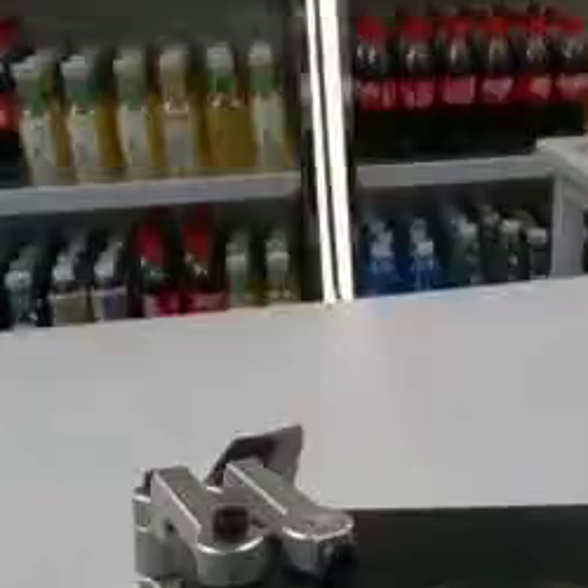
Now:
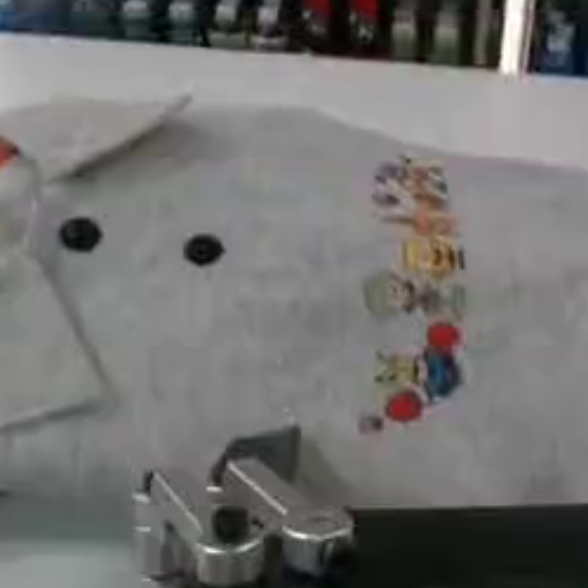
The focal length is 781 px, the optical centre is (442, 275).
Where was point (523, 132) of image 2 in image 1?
[308, 357]
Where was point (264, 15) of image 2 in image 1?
[101, 271]
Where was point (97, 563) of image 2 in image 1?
out of view
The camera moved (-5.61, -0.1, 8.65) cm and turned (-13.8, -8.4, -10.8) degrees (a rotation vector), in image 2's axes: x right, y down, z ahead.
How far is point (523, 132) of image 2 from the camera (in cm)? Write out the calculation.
Same point in image 1: (308, 357)
Lens distortion: small
Corrected for the turn = (308, 357) rotated by (13.8, 8.4, 10.8) degrees = (428, 153)
Shift in x = 428 − 523 = -95 px
Pixels from centre = 428 − 442 = -14 px
Depth = (focal length × move right − pixels from centre × move ahead) ÷ shift = (781 × (-5.61) − (-14) × 8.65) ÷ (-95) = (-4381.41 − (-121.1)) ÷ (-95) = -4260.31 ÷ (-95) = 44.8 cm
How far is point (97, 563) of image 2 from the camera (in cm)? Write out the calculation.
Same point in image 1: out of view, so can't triangulate
Depth by eye ≈ 20.5 cm
